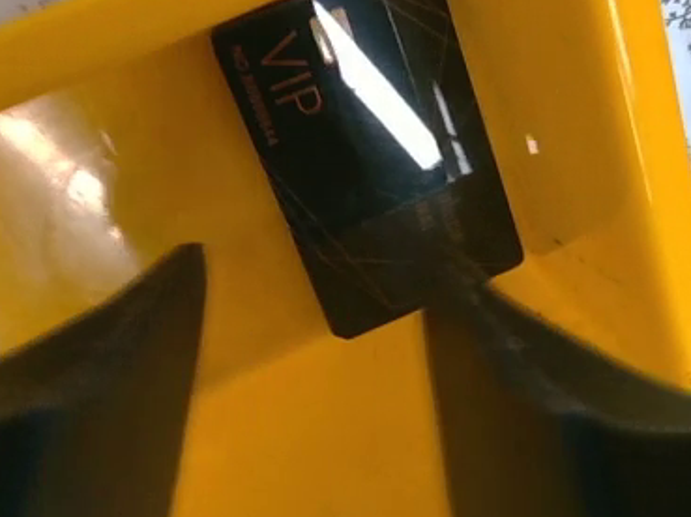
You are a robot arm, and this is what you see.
lateral correction for the black credit card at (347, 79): 0.8 centimeters to the right
the black credit card forward offset from the gripper tips along the tool axis: 4.6 centimeters
